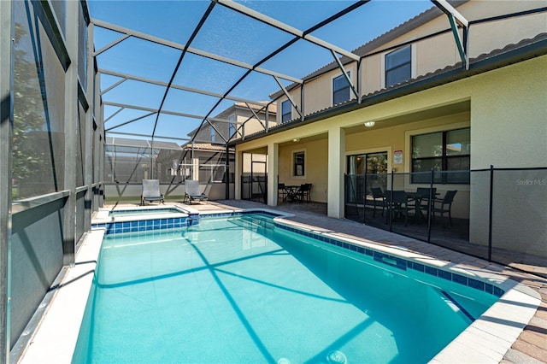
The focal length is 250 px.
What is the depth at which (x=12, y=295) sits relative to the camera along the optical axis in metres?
1.64

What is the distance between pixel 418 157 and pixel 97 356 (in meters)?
8.89

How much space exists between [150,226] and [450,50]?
9.72m

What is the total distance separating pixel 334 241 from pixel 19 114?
197 inches

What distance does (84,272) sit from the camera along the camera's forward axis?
10.3 ft

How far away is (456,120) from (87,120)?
9031 millimetres

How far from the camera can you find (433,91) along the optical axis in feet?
17.3

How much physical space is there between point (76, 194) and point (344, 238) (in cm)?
468

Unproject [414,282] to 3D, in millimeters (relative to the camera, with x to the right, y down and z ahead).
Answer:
(2139, 1519, 3730)

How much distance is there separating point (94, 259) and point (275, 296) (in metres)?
2.71

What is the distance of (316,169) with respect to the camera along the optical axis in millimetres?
12125

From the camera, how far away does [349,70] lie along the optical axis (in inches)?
361

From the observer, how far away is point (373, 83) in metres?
8.49

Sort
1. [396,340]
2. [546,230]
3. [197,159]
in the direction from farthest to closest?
1. [197,159]
2. [546,230]
3. [396,340]

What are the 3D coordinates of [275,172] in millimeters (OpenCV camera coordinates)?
(89, -412, 10328)

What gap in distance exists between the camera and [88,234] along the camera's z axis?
5.04 meters

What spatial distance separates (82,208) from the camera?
4473 mm

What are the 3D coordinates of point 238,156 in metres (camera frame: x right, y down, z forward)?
(-1.84, -1.34, 13.10)

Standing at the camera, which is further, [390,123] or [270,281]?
[390,123]

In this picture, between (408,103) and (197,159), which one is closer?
(408,103)

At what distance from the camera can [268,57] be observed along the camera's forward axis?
20.6 ft

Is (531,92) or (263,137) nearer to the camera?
(531,92)

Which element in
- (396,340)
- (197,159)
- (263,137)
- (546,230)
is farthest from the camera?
(197,159)
